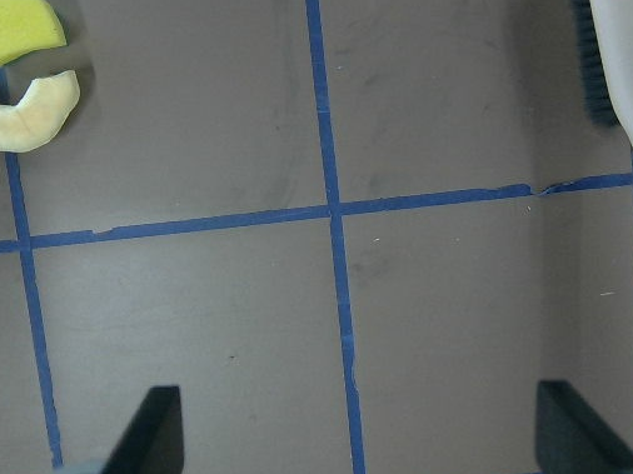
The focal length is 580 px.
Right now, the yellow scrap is 38.6 centimetres from the gripper tips.
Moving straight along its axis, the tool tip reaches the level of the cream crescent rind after 27.4 centimetres.
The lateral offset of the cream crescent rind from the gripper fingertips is 23.9 centimetres to the left.
